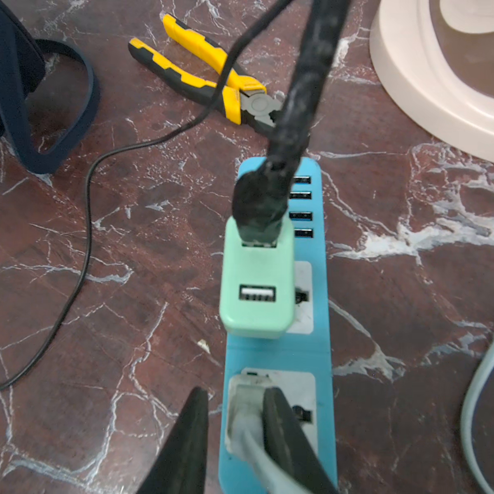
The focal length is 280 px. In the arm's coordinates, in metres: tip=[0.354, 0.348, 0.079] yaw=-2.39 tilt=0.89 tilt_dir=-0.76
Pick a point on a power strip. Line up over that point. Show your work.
Power strip: at (276, 355)
Where the gripper would land: (235, 401)
Error right in the image ≈ 0.016 m
Error up in the image ≈ 0.016 m
Image right, in the arm's axes = (cos(yaw), sin(yaw)) = (cos(-2.39), sin(-2.39)) = (-0.731, -0.683)
Image up, in the arm's axes = (-sin(yaw), cos(yaw)) = (0.683, -0.731)
Move = error right * image right + error up * image up = 0.016 * (-0.731, -0.683) + 0.016 * (0.683, -0.731) = (-0.001, -0.023) m
Target = tip + move = (0.354, 0.348) + (-0.001, -0.023) = (0.353, 0.325) m
Length of the move = sqrt((-0.001)^2 + (-0.023)^2) = 0.023 m
Already lined up (within 0.02 m)? 0.023 >= 0.02, so no
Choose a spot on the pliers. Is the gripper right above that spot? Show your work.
Pliers: at (232, 102)
Where the gripper would land: (235, 401)
Error right in the image ≈ -0.007 m
Error up in the image ≈ 0.179 m
Image right, in the arm's axes = (cos(yaw), sin(yaw)) = (cos(-2.39), sin(-2.39)) = (-0.731, -0.683)
Image up, in the arm's axes = (-sin(yaw), cos(yaw)) = (0.683, -0.731)
Move = error right * image right + error up * image up = -0.007 * (-0.731, -0.683) + 0.179 * (0.683, -0.731) = (0.127, -0.126) m
Target = tip + move = (0.354, 0.348) + (0.127, -0.126) = (0.481, 0.222) m
Length of the move = sqrt(0.127^2 + (-0.126)^2) = 0.179 m
Lined up (within 0.02 m)? 0.179 >= 0.02, so no
